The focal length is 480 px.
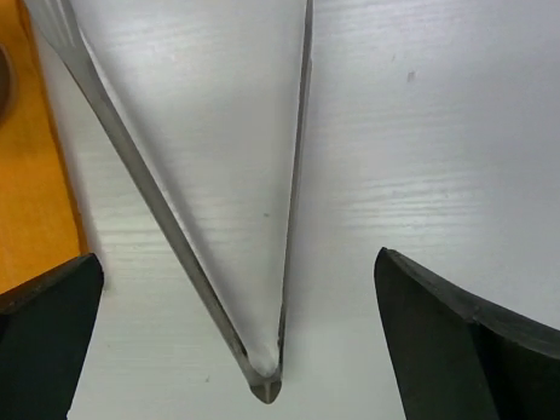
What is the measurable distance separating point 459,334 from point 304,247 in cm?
17.6

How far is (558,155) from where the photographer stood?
9.88 inches

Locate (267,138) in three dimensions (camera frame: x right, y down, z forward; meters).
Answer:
(-0.007, -0.037, 0.249)

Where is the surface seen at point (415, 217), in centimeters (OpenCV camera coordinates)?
(7.2, 0.4, 26.1)

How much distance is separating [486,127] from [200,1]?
0.16m

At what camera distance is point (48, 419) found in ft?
0.36

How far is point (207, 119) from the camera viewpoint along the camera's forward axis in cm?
24.6

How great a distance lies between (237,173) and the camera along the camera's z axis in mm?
254

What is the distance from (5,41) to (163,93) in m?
0.08

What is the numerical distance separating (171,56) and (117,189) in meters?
0.08

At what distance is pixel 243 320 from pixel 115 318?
0.251ft

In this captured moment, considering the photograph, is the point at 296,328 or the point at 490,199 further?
the point at 296,328

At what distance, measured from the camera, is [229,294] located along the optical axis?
274 millimetres

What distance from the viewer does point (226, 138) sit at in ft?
0.82

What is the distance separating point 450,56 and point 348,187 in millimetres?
81

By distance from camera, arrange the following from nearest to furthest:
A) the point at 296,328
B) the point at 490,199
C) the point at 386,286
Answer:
the point at 386,286 < the point at 490,199 < the point at 296,328

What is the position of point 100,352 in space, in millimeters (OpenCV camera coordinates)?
(-109, 87, 287)

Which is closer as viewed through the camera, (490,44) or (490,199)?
(490,44)

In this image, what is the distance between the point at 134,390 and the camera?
29.4 cm

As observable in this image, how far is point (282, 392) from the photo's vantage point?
0.29 m

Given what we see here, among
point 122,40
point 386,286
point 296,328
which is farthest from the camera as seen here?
point 296,328

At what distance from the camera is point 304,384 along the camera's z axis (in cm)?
29.2

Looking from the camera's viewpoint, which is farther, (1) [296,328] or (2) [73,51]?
(1) [296,328]
